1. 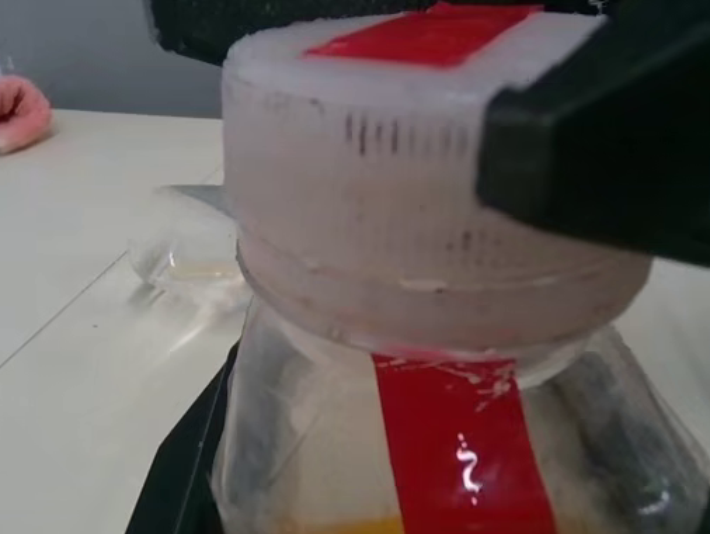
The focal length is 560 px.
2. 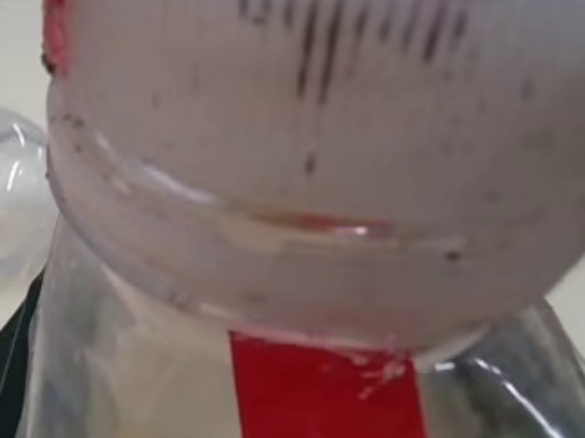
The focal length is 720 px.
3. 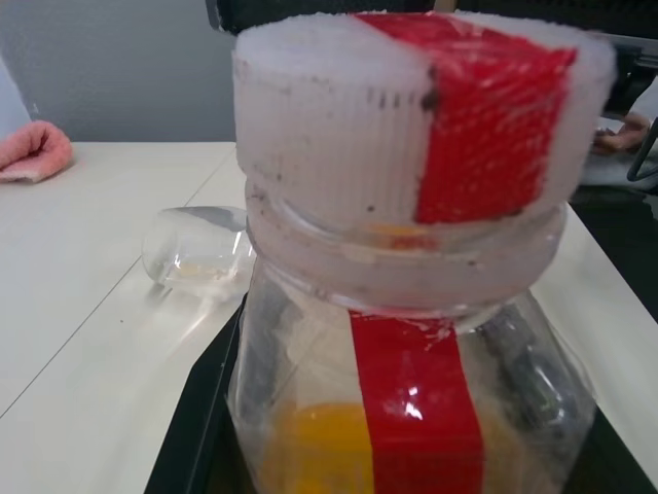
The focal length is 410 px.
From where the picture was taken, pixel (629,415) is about 0.217 m away.
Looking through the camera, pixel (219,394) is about 0.064 m away.
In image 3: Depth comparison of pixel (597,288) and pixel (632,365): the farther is pixel (597,288).
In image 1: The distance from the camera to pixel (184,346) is 0.294 m.
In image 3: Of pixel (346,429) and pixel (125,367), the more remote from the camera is pixel (125,367).
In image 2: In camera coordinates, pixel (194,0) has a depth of 0.062 m.
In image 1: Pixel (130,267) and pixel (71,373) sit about 0.096 m from each other.
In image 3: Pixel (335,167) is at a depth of 0.076 m.
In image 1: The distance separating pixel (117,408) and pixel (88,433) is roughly 0.017 m.
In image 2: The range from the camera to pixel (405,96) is 0.065 m.
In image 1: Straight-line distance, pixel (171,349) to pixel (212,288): 0.049 m.
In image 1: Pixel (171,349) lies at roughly 0.292 m from the camera.
